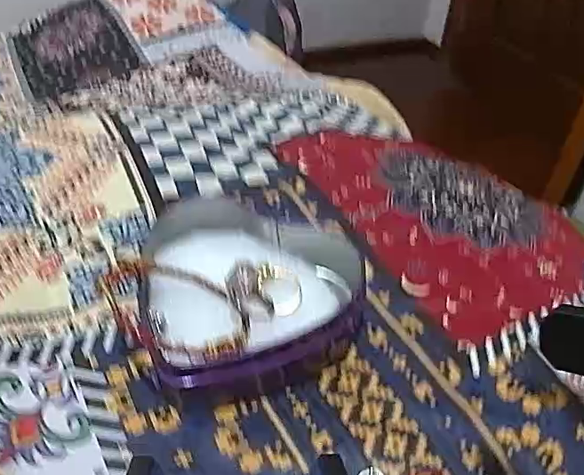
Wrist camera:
Where in the image can you see the heart-shaped box?
=> (256, 304)
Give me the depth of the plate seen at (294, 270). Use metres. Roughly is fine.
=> I can't tell, because I don't see any plate.
